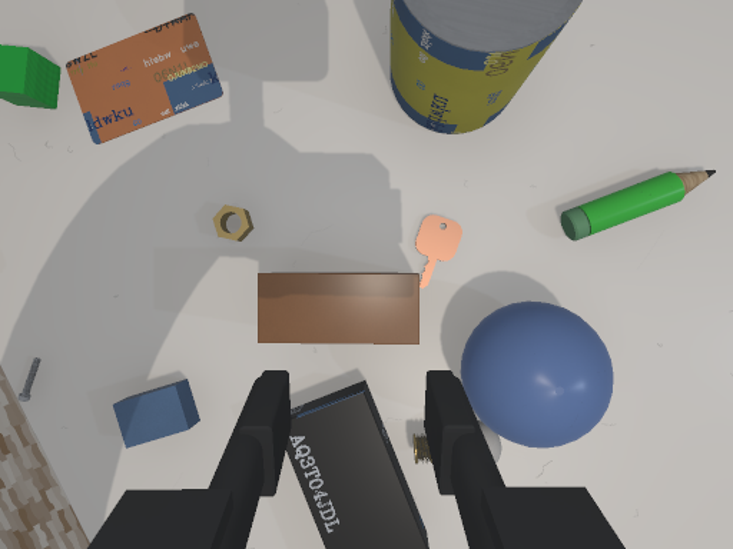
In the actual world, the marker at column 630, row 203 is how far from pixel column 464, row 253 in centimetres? 9.2 centimetres
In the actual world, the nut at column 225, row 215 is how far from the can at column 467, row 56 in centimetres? 16.3 centimetres
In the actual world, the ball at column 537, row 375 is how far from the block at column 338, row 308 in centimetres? 9.5 centimetres
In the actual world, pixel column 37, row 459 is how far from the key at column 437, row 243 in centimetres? 113.5 centimetres
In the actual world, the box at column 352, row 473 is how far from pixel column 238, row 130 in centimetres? 21.0 centimetres
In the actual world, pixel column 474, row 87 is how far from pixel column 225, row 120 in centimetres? 15.4 centimetres
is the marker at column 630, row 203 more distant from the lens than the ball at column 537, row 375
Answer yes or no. Yes
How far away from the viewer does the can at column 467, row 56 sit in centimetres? 17.1 centimetres
